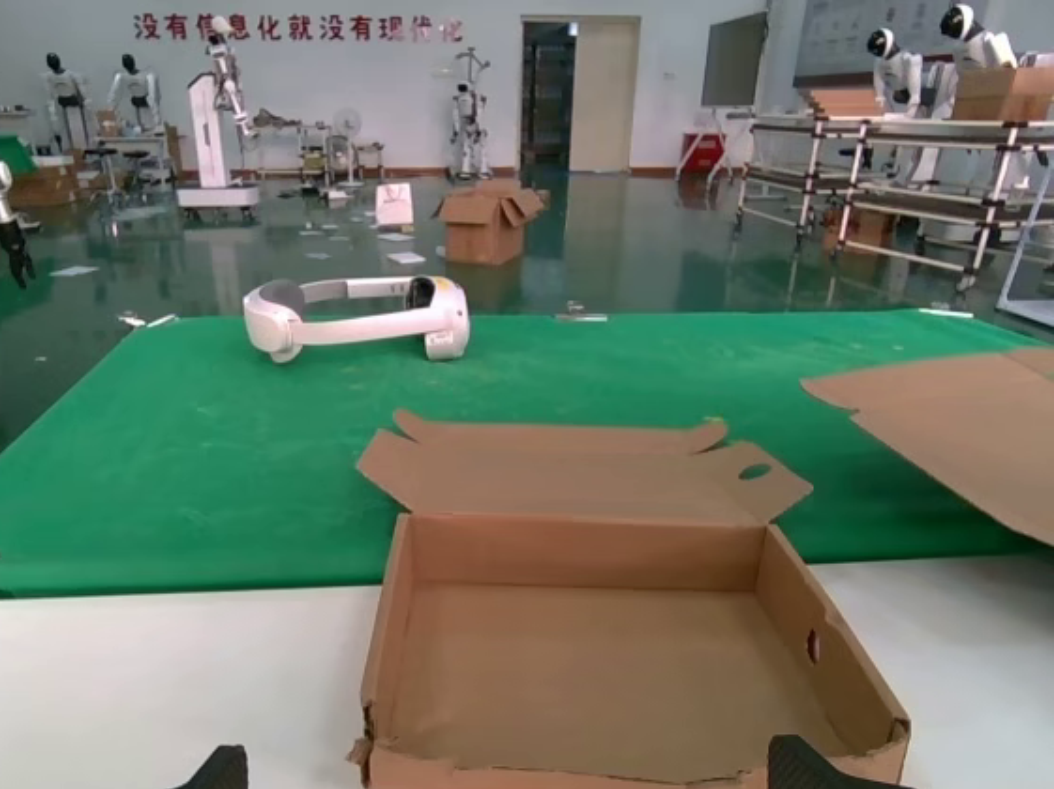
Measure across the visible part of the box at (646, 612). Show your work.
Real size ≈ 23.4 cm
Opposite edges: (379, 604), (841, 619)
Size in the image = √((841 − 379)² + (619 − 604)²) = 462 px
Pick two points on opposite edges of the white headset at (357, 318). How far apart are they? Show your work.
Real size ≈ 26.7 cm
Opposite edges: (245, 320), (468, 317)
Size in the image = √((468 − 245)² + (320 − 317)²) = 223 px
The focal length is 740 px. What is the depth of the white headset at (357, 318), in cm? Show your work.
Distance = focal length × real size / size in the image = 740 × 26.7 / 223 = 88.6 cm
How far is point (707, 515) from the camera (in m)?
0.49
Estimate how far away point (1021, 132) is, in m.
3.41
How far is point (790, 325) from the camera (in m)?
1.05
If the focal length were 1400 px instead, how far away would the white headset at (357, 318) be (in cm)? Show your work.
Distance = focal length × real size / size in the image = 1400 × 26.7 / 223 = 167.6 cm
